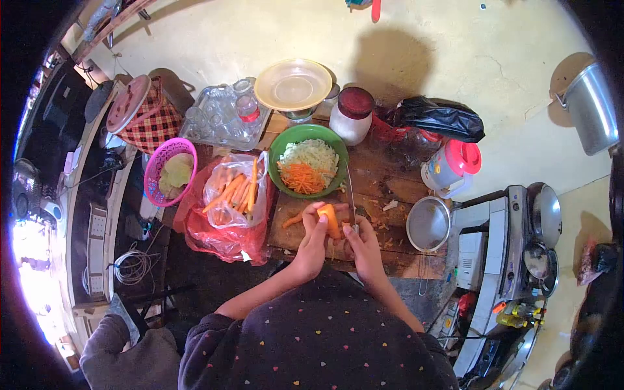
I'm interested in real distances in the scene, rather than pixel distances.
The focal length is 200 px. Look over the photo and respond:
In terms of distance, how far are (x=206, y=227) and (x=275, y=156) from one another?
13.46 inches

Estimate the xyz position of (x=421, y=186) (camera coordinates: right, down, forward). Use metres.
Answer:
(0.357, -0.034, 0.644)

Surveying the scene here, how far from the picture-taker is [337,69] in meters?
0.553

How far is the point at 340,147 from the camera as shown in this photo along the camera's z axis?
614 millimetres

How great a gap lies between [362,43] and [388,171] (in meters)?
0.431

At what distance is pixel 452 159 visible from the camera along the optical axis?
0.468m

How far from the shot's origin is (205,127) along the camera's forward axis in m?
0.649

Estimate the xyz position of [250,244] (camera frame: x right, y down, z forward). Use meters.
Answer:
(-0.210, 0.146, 0.566)

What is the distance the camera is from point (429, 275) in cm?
60.8

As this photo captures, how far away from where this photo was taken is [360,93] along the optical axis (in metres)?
0.512

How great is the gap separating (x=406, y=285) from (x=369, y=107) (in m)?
1.246

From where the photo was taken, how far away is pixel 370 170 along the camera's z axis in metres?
0.669

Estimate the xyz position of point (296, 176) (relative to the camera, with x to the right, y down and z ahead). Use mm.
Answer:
(-70, -58, 589)

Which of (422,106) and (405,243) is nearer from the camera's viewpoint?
(422,106)

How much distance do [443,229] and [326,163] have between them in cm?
45.1

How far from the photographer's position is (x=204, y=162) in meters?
0.678

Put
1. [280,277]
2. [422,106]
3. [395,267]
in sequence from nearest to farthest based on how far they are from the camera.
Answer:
1. [280,277]
2. [422,106]
3. [395,267]

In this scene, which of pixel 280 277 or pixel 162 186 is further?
pixel 162 186

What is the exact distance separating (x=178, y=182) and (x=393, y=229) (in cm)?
73.5

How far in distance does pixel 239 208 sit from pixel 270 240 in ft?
0.466

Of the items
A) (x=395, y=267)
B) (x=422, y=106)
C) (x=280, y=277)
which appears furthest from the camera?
(x=395, y=267)

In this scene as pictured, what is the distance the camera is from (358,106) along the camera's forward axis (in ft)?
1.671
